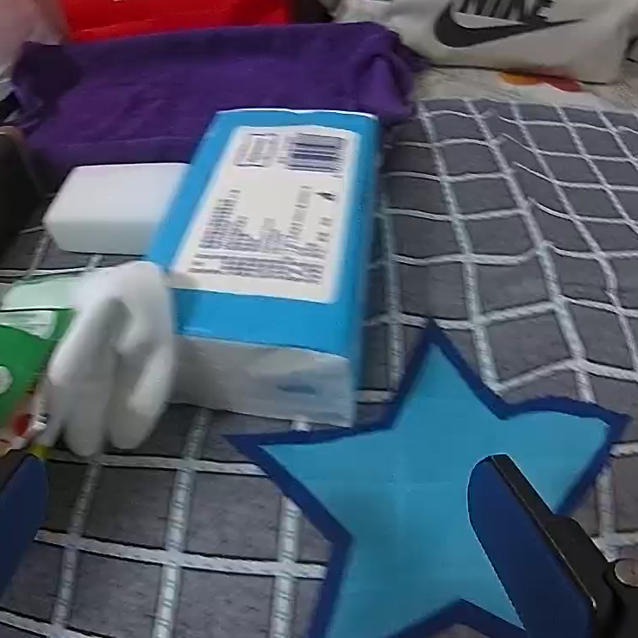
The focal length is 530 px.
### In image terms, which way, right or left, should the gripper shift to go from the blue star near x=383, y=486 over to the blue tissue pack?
left

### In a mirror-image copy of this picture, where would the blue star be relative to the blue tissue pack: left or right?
left

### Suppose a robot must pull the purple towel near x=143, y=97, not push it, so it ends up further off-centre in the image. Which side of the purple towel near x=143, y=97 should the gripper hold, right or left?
left

